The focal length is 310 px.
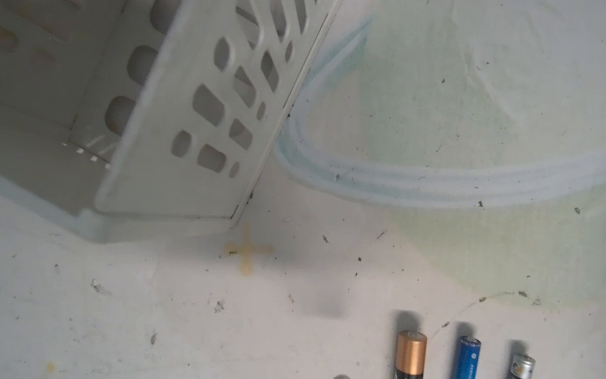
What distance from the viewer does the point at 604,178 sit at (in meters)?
0.139

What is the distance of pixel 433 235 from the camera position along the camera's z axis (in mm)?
149

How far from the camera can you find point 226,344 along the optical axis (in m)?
0.160

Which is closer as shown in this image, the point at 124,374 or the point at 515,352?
the point at 515,352

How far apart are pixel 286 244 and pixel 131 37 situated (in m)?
0.112

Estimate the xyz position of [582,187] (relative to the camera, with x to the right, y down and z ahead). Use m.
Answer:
(0.141, -0.001, 0.140)

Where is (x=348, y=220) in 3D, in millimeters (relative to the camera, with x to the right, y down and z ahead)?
(24, 15, 155)

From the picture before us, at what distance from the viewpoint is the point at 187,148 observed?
0.097 metres

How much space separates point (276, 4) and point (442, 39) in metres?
0.090

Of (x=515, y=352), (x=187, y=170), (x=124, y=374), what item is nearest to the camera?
(x=187, y=170)

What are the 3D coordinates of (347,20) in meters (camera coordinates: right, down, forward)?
(0.023, -0.074, 0.160)

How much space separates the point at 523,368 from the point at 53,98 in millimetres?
240

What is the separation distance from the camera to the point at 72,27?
5.87 inches

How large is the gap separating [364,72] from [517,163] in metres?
0.087

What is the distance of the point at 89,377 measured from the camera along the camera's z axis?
16.8cm

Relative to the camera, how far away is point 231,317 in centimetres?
16.0

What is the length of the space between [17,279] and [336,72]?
182 millimetres

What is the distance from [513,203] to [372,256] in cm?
7.6

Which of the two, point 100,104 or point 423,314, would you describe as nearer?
point 423,314

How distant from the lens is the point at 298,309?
0.156 m

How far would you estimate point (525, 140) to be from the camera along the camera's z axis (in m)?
0.146

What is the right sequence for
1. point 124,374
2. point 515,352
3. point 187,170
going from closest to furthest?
1. point 187,170
2. point 515,352
3. point 124,374

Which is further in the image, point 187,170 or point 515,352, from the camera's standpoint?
point 515,352
